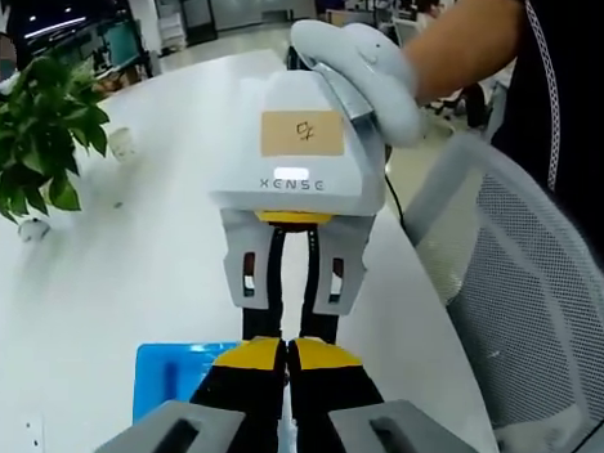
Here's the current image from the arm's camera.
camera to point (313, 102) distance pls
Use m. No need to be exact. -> about 0.08m
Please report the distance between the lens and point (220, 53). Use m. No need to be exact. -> about 3.58m
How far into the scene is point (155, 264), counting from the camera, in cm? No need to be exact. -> about 36cm
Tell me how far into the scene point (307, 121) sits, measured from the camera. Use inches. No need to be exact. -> about 3in
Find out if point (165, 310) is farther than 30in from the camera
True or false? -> false
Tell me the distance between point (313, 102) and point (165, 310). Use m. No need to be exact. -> about 0.32m
